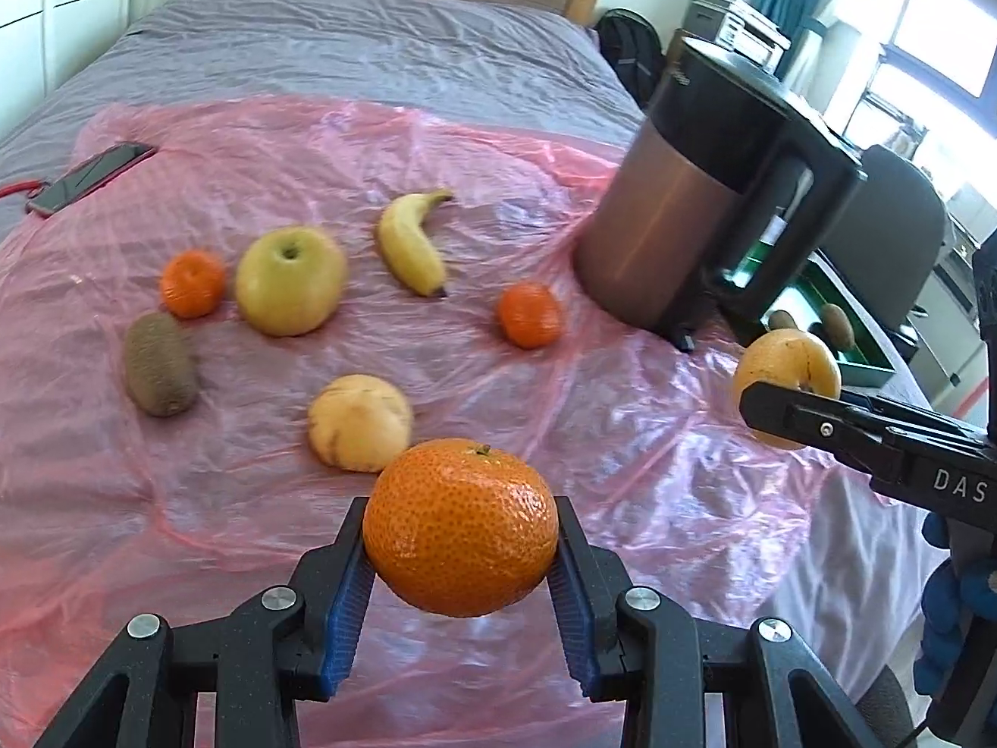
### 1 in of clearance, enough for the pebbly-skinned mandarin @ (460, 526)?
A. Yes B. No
B

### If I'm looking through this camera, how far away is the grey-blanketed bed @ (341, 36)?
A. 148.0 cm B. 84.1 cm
B

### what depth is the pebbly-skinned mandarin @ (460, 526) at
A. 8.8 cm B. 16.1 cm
A

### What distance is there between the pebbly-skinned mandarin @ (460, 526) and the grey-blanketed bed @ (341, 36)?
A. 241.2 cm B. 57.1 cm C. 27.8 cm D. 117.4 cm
D

